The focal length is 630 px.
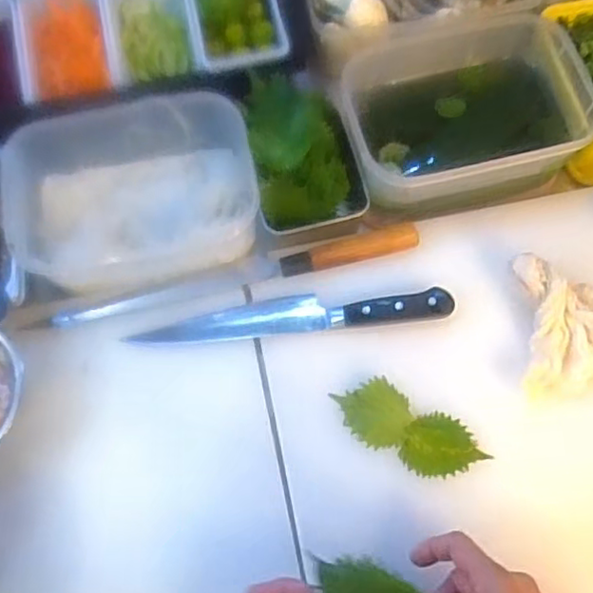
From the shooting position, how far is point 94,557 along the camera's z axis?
1.982 ft

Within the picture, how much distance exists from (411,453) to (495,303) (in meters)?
0.167

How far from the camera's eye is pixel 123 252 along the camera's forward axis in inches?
25.05

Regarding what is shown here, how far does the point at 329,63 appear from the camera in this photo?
718 millimetres

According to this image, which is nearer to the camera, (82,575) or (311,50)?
(82,575)

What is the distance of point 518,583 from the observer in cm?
45.4

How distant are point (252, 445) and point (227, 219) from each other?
233 mm

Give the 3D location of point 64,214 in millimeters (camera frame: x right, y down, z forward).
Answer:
(-246, -87, 668)

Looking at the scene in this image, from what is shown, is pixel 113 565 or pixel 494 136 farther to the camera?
pixel 494 136

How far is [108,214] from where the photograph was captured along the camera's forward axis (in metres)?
0.675

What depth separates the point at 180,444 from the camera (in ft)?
2.079

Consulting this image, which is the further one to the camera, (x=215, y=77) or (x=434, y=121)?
(x=434, y=121)

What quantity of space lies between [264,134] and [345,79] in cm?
10.3

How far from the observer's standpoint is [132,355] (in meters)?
0.625

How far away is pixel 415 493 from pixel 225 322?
24.4 cm

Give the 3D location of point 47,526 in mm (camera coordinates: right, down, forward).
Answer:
(-235, 218, 597)

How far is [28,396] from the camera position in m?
0.602

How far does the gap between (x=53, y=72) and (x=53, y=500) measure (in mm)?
457

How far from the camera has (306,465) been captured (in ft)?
1.915

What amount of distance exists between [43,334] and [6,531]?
0.603 ft

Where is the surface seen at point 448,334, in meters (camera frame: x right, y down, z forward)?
(0.146, 0.036, 0.608)
